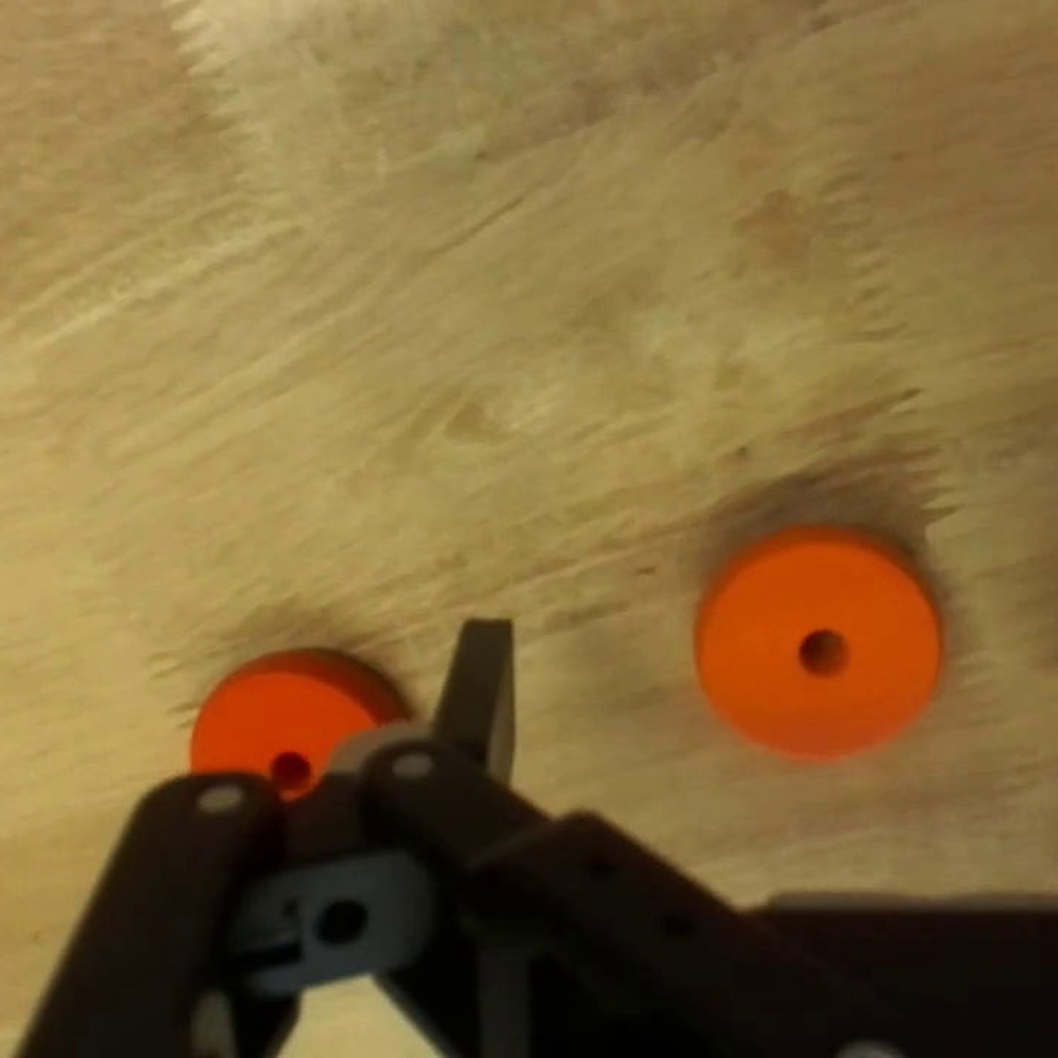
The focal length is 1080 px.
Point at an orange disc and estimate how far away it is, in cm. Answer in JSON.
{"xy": [817, 619], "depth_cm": 16.4}
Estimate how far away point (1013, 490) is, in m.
0.164
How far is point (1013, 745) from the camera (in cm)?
17.5
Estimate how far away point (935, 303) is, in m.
0.157
